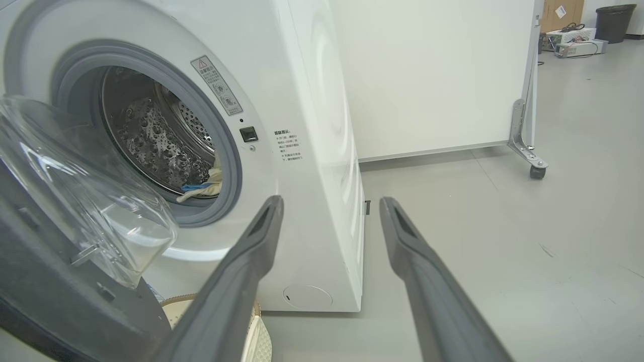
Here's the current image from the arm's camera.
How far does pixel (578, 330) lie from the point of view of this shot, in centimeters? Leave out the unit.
41.6
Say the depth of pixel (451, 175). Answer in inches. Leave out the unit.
34.5
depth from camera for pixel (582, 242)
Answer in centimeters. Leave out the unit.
55.2
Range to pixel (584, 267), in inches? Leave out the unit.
19.8
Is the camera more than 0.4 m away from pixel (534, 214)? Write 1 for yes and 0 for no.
1
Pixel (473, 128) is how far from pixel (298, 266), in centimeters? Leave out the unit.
76.4
